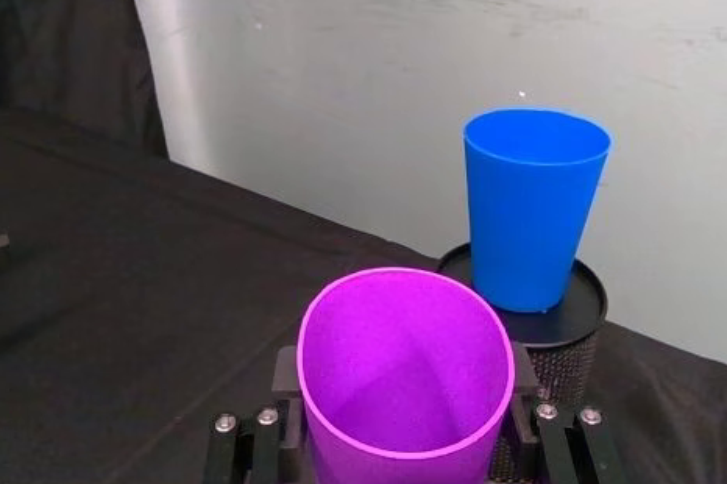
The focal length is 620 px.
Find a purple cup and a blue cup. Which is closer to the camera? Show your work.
Purple cup: at (406, 363), depth ≈ 17.2 cm
Blue cup: at (523, 245), depth ≈ 27.0 cm
Depths: 17.2 < 27.0
Closer to the camera: purple cup
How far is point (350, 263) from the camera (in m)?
0.487
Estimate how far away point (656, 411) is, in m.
0.349
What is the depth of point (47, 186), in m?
0.612
